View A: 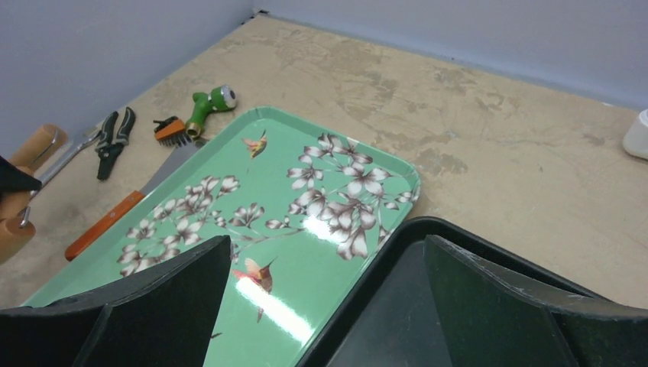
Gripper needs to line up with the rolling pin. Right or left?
left
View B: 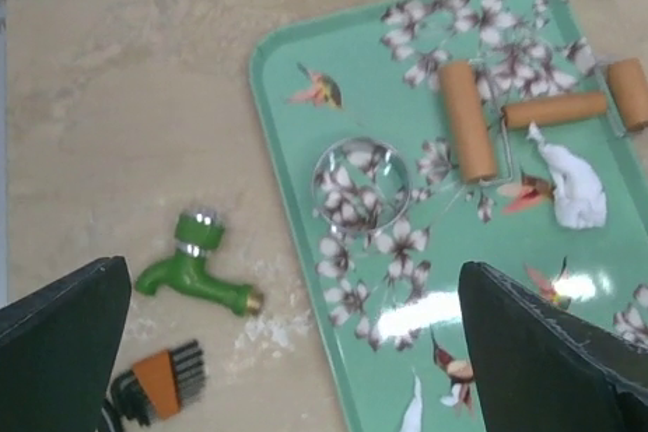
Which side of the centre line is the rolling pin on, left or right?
right
